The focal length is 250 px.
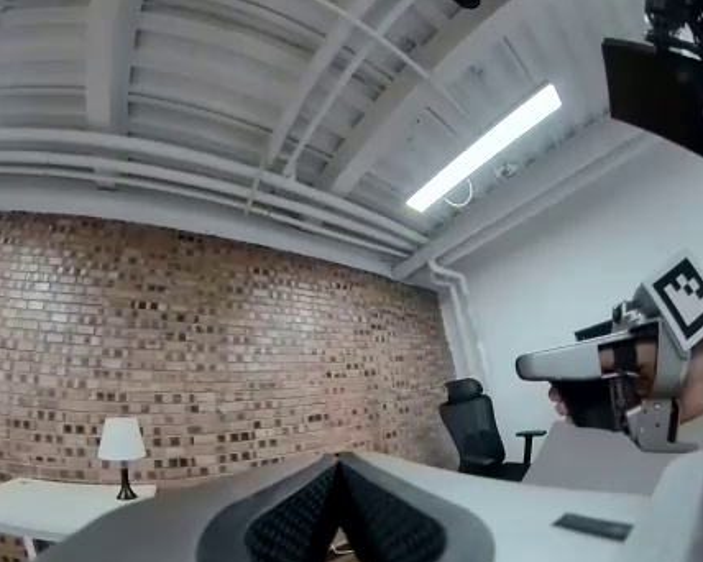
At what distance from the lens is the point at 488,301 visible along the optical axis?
8.381 feet

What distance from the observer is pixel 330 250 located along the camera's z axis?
7.452ft

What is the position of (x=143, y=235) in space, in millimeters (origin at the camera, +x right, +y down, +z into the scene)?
(-1333, -354, 1321)

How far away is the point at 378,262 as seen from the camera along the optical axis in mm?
2644

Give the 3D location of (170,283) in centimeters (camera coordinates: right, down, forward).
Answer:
(-110.8, -2.4, 130.6)

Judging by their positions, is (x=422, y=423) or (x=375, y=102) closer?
(x=375, y=102)

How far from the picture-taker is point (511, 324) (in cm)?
231.3

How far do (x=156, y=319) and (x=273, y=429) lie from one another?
971mm

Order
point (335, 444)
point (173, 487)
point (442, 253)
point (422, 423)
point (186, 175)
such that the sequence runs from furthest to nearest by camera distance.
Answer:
point (442, 253) → point (422, 423) → point (335, 444) → point (186, 175) → point (173, 487)

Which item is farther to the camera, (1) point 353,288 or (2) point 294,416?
(1) point 353,288

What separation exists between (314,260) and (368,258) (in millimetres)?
650

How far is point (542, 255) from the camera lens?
2203 millimetres

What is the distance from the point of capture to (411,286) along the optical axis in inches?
113.78

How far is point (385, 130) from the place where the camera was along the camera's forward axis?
1512mm

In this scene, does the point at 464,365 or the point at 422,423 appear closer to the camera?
the point at 422,423

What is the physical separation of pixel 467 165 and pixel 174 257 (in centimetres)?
193.0

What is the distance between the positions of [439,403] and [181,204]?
2.919 metres

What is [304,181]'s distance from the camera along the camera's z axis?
6.841 feet

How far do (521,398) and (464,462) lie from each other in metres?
1.217

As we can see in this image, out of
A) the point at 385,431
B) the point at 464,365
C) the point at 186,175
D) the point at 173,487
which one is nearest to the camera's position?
the point at 173,487

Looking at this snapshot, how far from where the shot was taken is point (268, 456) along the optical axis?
1180 millimetres

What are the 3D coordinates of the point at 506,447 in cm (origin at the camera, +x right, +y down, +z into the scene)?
(165.1, 161.7, 198.4)

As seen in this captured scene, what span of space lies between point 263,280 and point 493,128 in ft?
5.701
